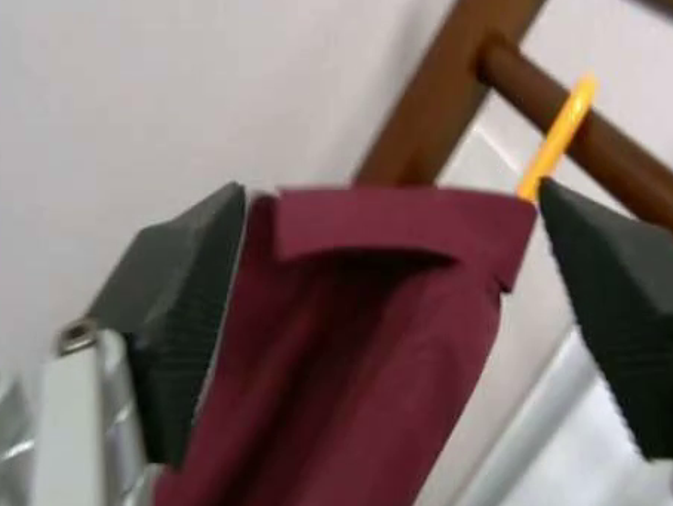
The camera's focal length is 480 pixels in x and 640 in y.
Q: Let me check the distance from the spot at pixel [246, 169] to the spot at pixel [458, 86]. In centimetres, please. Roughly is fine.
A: approximately 18cm
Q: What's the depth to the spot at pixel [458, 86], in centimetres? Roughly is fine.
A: approximately 29cm
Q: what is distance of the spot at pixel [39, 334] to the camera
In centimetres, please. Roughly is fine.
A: approximately 38cm
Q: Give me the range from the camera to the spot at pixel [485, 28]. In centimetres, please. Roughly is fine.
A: approximately 28cm
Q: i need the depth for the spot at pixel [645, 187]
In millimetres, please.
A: approximately 226mm
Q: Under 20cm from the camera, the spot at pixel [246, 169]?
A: no
